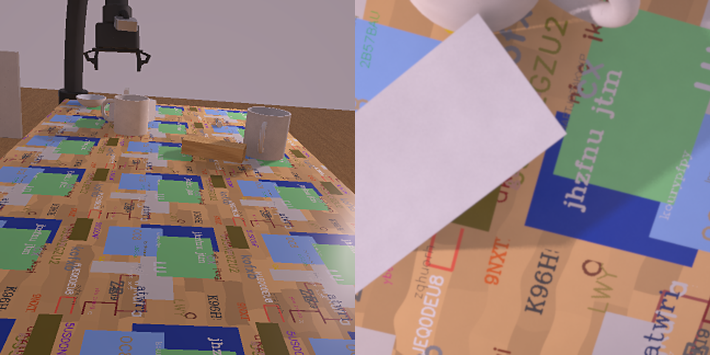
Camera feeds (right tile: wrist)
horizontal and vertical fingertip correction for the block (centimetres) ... left by 3.6, then up by 0.1
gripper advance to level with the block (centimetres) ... 7.2
